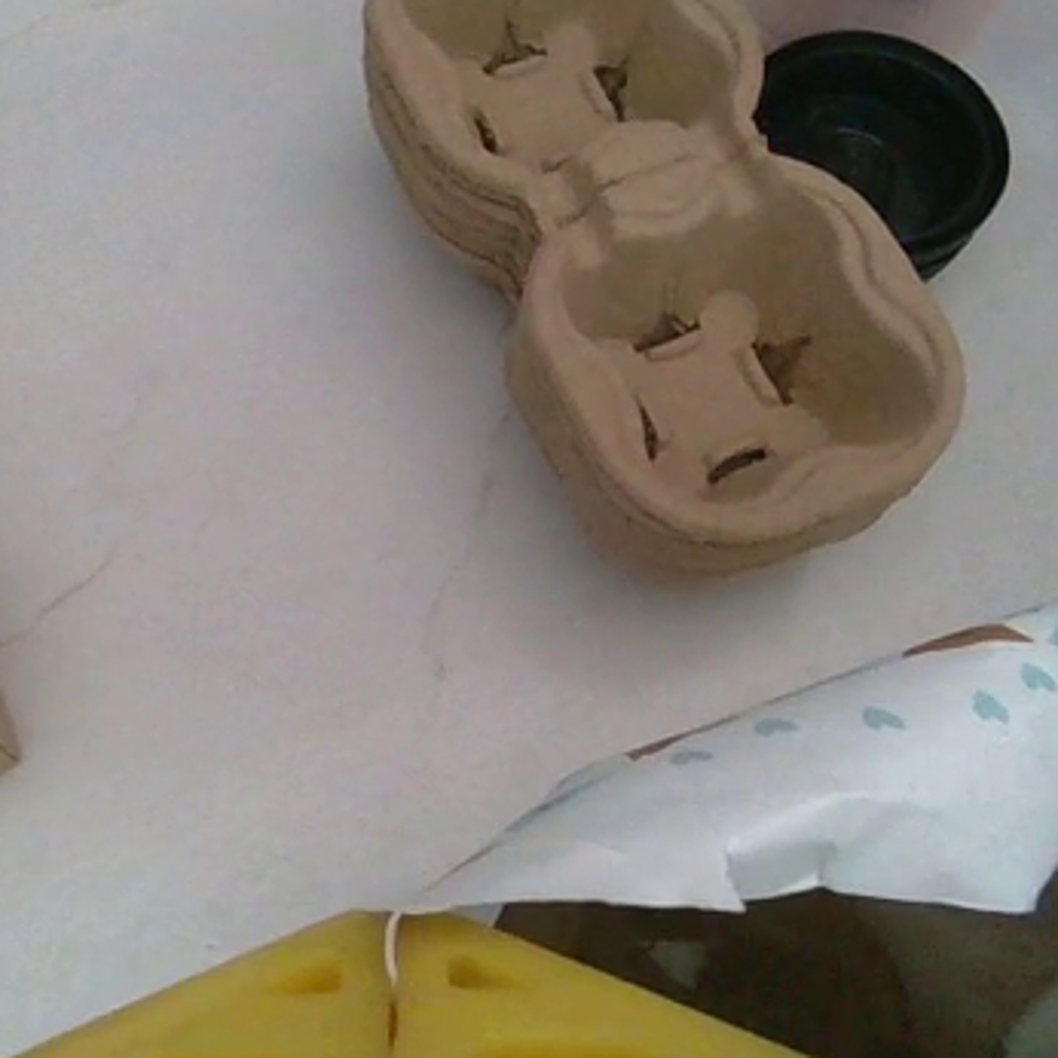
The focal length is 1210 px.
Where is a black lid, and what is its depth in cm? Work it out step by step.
Pixel: (857, 102)
Edges: (789, 44), (989, 211)
Size in the image = sqrt((989 - 789)^2 + (211 - 44)^2) = 261 px
Real size ≈ 8.6 cm
Distance from the camera = focal length * real size / size in the image = 1210 * 8.6 / 261 = 39.9 cm
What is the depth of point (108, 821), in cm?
34.5
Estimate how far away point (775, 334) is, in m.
0.356
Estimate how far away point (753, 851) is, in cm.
9.2
